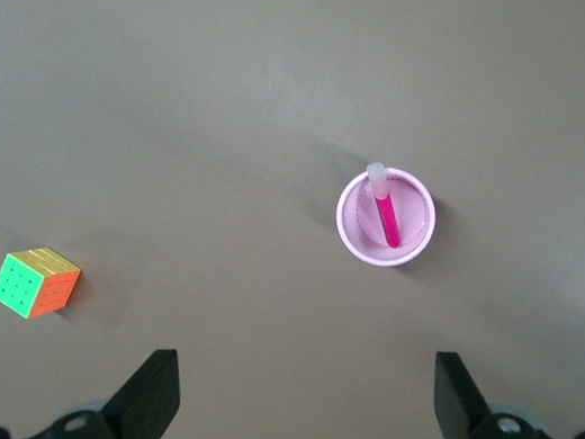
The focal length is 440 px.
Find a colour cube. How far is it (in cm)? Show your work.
Pixel: (37, 283)
Endpoints: (18, 313), (52, 249)
Size in pixels = sqrt((52 - 18)^2 + (313 - 249)^2) = 72 px
Actual size ≈ 8.7 cm
Depth = focal length * actual size / size in pixels = 440 * 8.7 / 72 = 53.2 cm
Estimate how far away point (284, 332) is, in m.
0.520
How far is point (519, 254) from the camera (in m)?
0.466
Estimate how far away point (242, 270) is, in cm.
52.7
